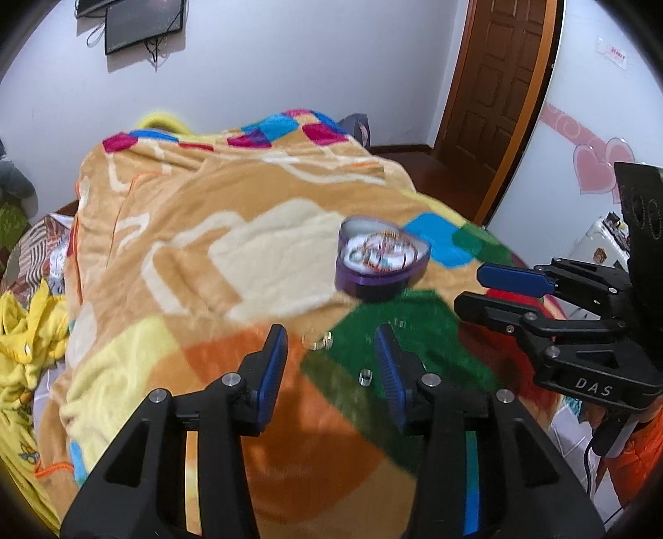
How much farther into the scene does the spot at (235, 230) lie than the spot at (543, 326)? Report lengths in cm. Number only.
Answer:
20.2
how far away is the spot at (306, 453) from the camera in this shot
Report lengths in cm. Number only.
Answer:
12.2
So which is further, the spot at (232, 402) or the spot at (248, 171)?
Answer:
spot at (248, 171)
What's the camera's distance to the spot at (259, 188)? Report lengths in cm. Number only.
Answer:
32.7
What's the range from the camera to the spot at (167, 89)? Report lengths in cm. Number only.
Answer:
83.7
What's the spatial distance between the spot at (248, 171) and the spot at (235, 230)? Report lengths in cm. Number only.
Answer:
11.0
